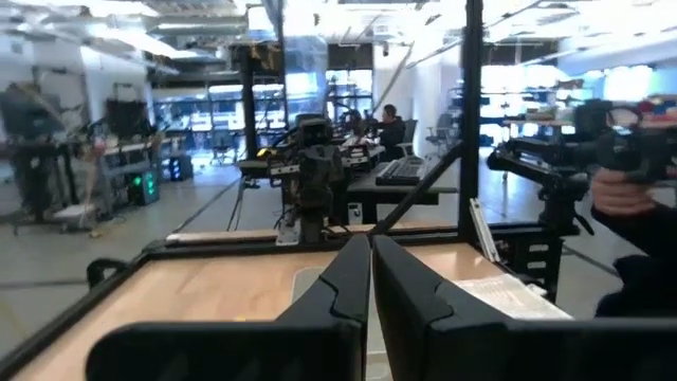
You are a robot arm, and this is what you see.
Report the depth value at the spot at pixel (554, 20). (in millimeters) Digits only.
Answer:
4030
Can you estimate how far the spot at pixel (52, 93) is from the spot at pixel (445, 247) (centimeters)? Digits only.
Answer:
463.1
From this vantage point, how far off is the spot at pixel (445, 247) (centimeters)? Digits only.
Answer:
76.5
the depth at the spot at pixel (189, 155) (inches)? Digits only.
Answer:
186.4
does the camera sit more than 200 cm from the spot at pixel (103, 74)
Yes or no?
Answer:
Yes.
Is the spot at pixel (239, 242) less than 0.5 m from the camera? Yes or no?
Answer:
No.
